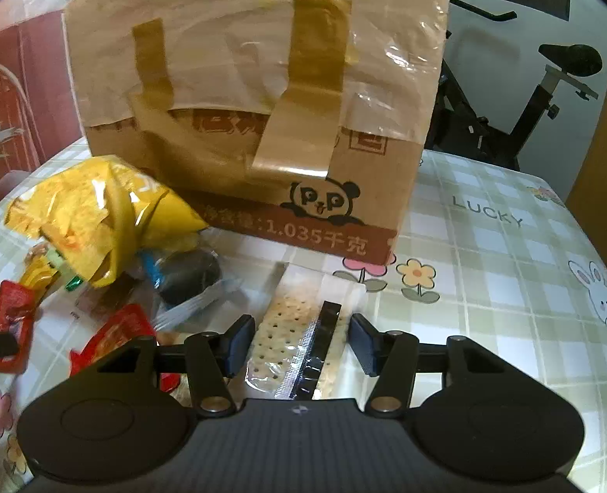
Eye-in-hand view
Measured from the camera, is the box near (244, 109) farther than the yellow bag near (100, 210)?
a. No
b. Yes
b
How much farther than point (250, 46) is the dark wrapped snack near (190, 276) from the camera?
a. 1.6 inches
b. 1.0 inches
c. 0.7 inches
a
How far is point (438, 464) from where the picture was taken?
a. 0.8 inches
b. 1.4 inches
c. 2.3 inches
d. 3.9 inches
b
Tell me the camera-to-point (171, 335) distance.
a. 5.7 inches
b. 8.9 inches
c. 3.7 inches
a
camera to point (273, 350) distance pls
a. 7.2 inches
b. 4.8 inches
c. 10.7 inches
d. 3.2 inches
b
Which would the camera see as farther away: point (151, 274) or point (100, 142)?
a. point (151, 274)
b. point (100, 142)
b
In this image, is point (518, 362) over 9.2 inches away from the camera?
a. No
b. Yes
a
